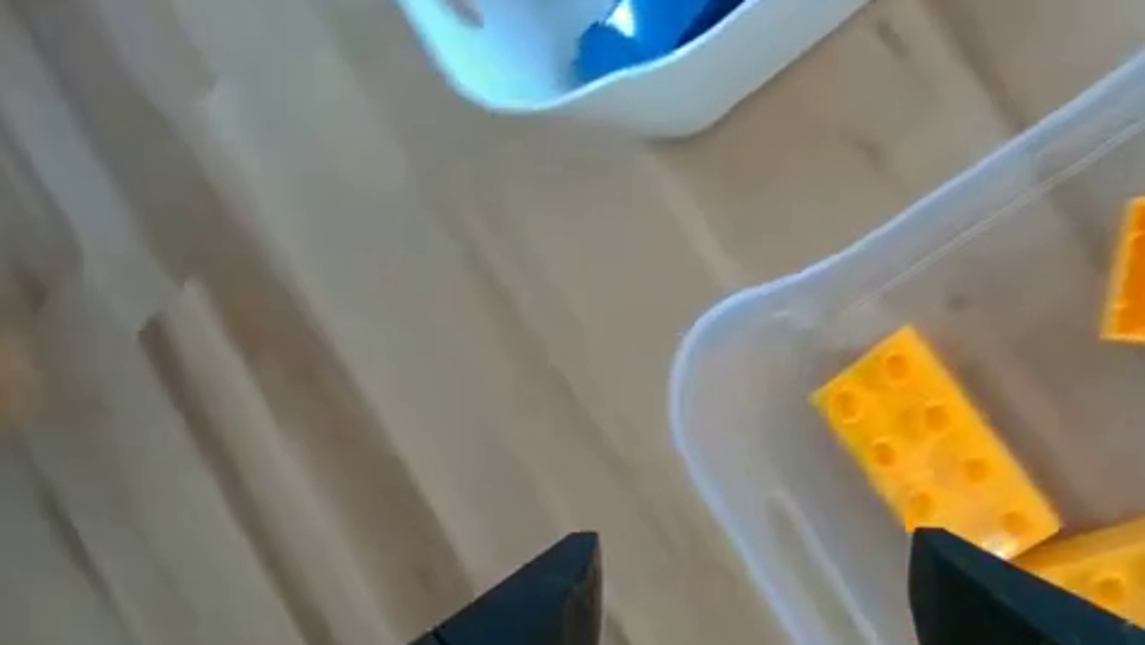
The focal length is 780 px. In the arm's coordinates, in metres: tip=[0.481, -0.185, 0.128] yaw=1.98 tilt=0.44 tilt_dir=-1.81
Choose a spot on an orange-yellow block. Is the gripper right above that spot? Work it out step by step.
Orange-yellow block: at (949, 478)
Spot straight below the gripper: (861, 466)
Gap right in the image ~ 0.022 m
Gap up in the image ~ -0.003 m
Image right, in the arm's axes = (cos(yaw), sin(yaw)) = (cos(1.98), sin(1.98)) = (-0.398, 0.917)
Image up, in the arm's axes = (-sin(yaw), cos(yaw)) = (-0.917, -0.398)
Move = gap right * image right + gap up * image up = 0.022 * (-0.398, 0.917) + (-0.003) * (-0.917, -0.398) = (-0.006, 0.021) m
Target = tip + move = (0.481, -0.185) + (-0.006, 0.021) = (0.475, -0.164) m
Distance to move = sqrt((-0.006)**2 + 0.021**2) = 0.022 m
Lined up (within 0.02 m)? 0.022 >= 0.02, so no
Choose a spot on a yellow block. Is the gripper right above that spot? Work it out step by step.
Yellow block: at (1141, 569)
Spot straight below the gripper: (861, 466)
Gap right in the image ~ 0.066 m
Gap up in the image ~ -0.022 m
Image right, in the arm's axes = (cos(yaw), sin(yaw)) = (cos(1.98), sin(1.98)) = (-0.398, 0.917)
Image up, in the arm's axes = (-sin(yaw), cos(yaw)) = (-0.917, -0.398)
Move = gap right * image right + gap up * image up = 0.066 * (-0.398, 0.917) + (-0.022) * (-0.917, -0.398) = (-0.006, 0.069) m
Target = tip + move = (0.481, -0.185) + (-0.006, 0.069) = (0.475, -0.116) m
Distance to move = sqrt((-0.006)**2 + 0.069**2) = 0.069 m
Lined up (within 0.02 m)? 0.069 >= 0.02, so no
